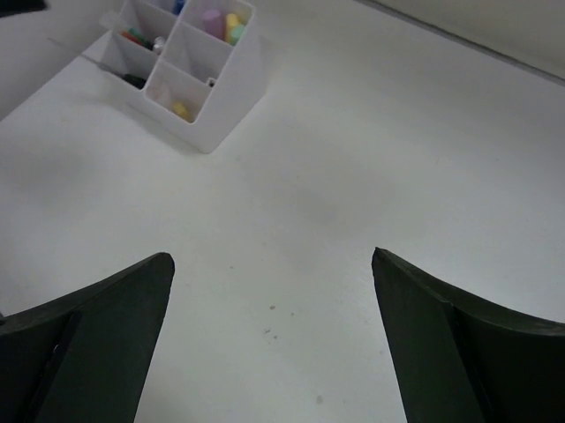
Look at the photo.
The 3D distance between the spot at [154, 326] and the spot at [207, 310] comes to 12 inches.
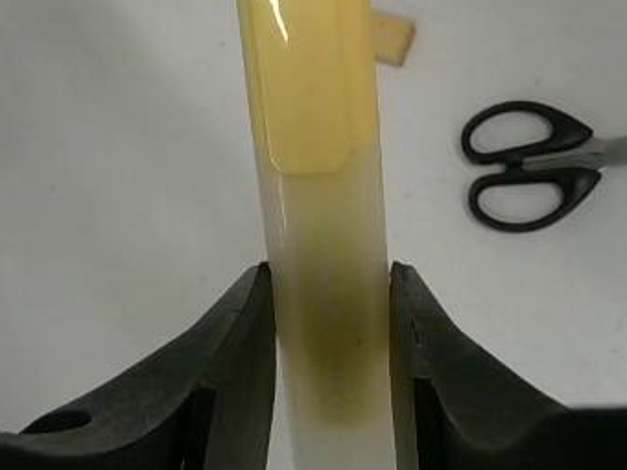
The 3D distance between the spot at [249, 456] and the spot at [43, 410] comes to 13 inches.
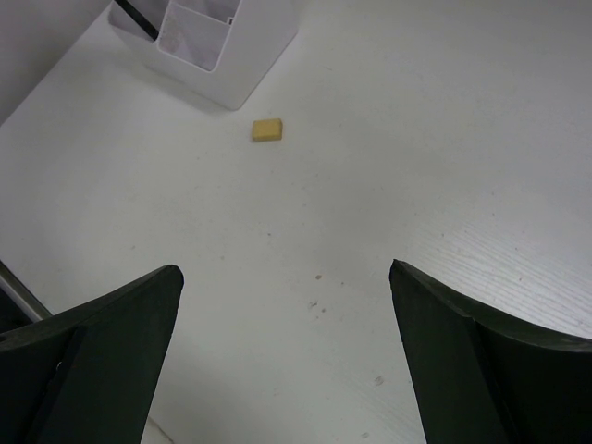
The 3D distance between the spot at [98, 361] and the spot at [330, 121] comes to 15 inches.
